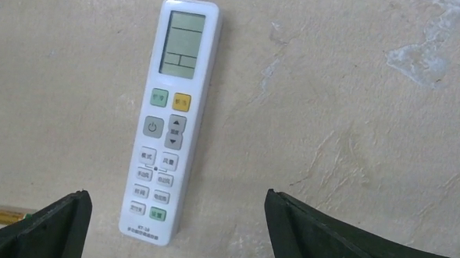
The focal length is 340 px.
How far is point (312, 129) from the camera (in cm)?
20.2
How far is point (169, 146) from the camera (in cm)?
20.2
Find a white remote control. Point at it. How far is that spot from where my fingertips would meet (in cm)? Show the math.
Where the fingertips would meet: pixel (177, 197), depth ≈ 14.8 cm
White remote control: pixel (190, 19), depth ≈ 19.7 cm
Forward = object depth − fingertip depth = 19.7 − 14.8 = 4.9 cm
Right of the fingertips ≈ 0.7 cm
Down from the fingertips ≈ -9.5 cm
Total distance = √(forward² + right² + down²) = √(4.9² + 0.7² + (-9.5)²) = 10.7 cm
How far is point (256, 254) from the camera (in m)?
0.214
